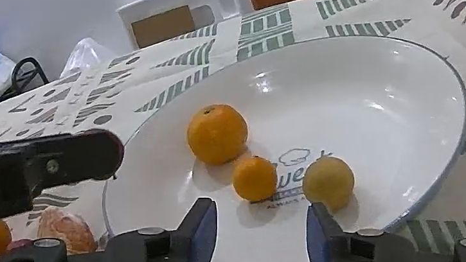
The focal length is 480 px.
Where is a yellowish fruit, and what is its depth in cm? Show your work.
Location: (330, 183)
Opposite edges: (306, 169), (353, 195)
Apparent size = √((353 - 306)² + (195 - 169)²) = 54 px
Physical size ≈ 2.6 cm
Depth = focal length · physical size / apparent size = 480 · 2.6 / 54 = 23.1 cm
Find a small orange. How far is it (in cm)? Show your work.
Location: (256, 178)
Opposite edges: (254, 156), (254, 202)
Apparent size = 202 - 156 = 46 px
Physical size ≈ 2.5 cm
Depth = focal length · physical size / apparent size = 480 · 2.5 / 46 = 26.1 cm
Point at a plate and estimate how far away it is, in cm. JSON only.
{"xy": [375, 83], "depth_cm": 29.5}
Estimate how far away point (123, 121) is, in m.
0.418
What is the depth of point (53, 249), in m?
0.084
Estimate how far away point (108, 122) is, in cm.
42.7
